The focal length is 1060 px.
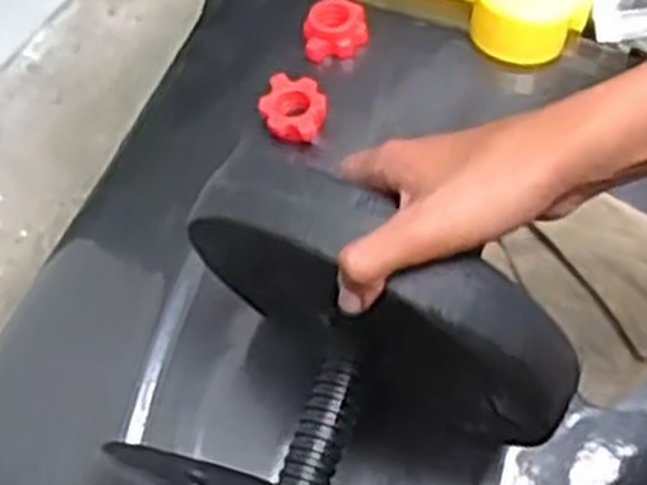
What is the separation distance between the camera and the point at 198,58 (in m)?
0.749

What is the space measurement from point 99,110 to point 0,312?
30.9 centimetres

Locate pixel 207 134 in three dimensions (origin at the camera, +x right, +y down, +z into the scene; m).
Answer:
(-0.079, -0.073, 0.710)

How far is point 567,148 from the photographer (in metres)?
0.395

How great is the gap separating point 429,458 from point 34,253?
867 millimetres

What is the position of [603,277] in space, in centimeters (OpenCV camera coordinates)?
(14.9, 1.7, 57.3)

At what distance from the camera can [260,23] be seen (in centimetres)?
73.3

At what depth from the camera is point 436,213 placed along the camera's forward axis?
0.401 m

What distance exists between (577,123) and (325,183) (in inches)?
4.17

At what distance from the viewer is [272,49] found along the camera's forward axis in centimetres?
71.9

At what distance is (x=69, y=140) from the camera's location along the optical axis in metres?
1.402

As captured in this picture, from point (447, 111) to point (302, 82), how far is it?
12.1 centimetres

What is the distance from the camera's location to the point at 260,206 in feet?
1.468

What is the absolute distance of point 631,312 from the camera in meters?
0.576

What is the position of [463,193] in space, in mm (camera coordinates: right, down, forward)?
(53, -19, 400)

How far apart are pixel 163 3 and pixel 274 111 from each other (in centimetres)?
93.0

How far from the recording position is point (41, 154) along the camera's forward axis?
1.395 meters

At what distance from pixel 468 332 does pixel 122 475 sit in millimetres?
148
